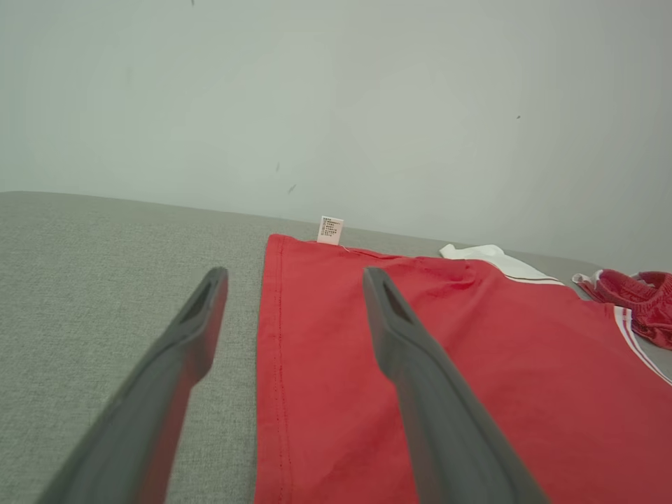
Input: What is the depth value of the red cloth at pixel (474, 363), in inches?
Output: 11.3 in
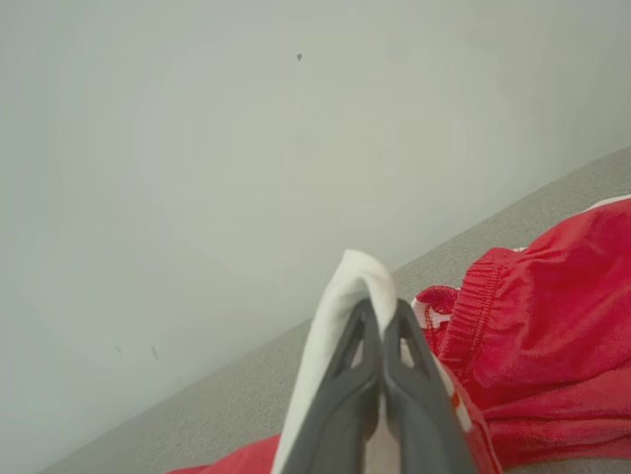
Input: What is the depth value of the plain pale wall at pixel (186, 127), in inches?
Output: 19.7 in
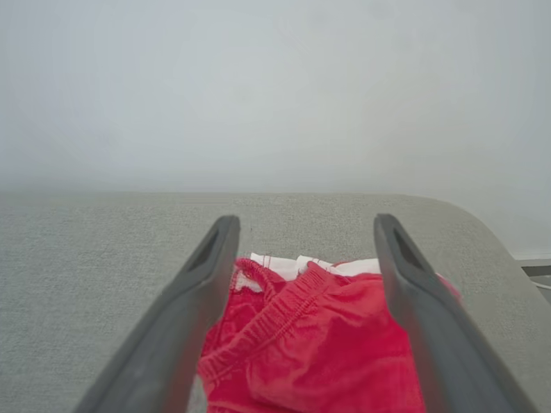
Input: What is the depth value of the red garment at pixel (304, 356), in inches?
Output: 6.3 in
